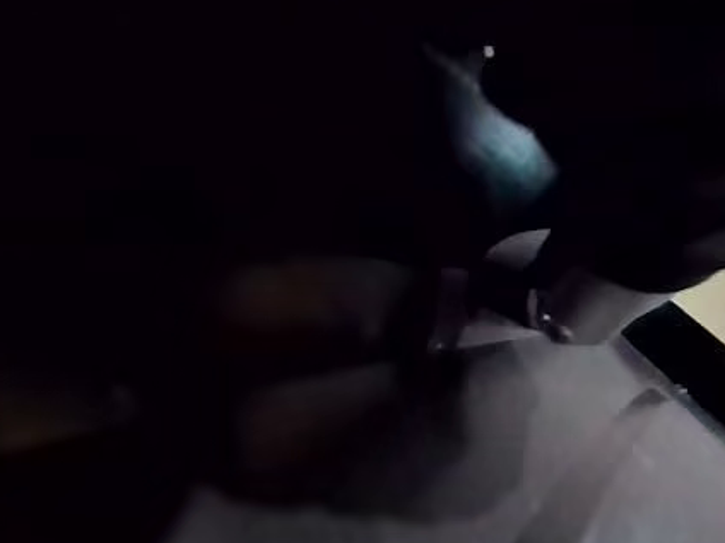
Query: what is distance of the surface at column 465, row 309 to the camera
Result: 10.2 cm
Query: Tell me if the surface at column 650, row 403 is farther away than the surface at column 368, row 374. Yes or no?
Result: yes
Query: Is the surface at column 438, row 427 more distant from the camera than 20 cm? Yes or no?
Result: no
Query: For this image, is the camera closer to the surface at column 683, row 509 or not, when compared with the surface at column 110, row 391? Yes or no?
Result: no
